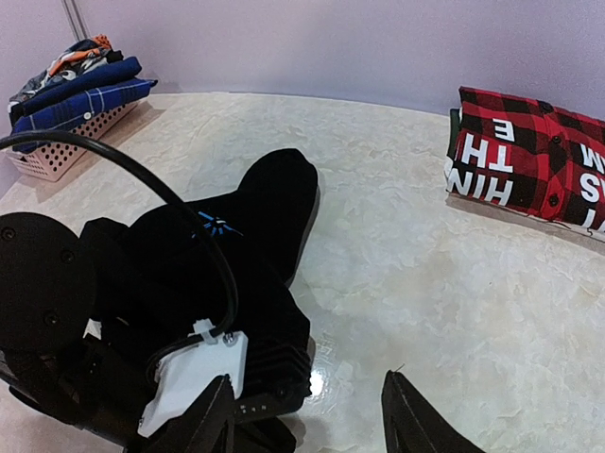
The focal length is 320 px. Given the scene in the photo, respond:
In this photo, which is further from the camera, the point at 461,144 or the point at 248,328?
the point at 461,144

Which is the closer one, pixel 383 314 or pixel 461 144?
pixel 383 314

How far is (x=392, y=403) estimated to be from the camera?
0.080 meters

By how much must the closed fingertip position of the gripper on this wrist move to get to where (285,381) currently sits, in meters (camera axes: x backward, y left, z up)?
(-0.031, 0.009, -0.013)

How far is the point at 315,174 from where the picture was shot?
0.370m

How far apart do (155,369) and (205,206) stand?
17.9cm

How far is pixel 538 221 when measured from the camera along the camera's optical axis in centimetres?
33.0

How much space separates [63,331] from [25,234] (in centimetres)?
4.0

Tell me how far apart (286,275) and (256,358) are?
172 millimetres

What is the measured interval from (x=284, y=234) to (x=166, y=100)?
1.631ft

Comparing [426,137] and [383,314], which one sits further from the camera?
[426,137]

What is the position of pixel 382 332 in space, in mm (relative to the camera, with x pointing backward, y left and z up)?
(-272, -70, -96)

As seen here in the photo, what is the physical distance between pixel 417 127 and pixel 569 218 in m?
0.266

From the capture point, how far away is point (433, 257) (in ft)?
1.041

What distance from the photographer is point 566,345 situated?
0.230m

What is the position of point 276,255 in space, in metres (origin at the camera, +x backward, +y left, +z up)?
(-0.303, 0.026, -0.028)

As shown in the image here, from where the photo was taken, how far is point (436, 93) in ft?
1.584

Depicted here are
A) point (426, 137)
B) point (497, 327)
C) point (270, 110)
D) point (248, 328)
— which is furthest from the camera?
point (270, 110)

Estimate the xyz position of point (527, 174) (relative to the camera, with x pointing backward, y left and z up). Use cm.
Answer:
(-29.8, -25.0, 5.7)

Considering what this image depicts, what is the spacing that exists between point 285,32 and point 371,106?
7.88 inches

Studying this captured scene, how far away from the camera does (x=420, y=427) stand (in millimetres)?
60

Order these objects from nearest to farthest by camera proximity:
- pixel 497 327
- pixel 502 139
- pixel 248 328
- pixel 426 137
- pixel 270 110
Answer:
pixel 248 328 < pixel 497 327 < pixel 502 139 < pixel 426 137 < pixel 270 110

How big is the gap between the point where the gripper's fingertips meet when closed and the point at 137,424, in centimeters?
11.9

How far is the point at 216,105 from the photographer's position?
0.572 metres

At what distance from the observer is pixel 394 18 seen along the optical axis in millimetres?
413

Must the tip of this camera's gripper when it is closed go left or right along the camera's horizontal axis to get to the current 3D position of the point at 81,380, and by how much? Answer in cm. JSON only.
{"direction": "left", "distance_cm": 11.8}

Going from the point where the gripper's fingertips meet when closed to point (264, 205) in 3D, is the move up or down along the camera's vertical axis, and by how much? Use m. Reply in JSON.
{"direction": "up", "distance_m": 0.073}
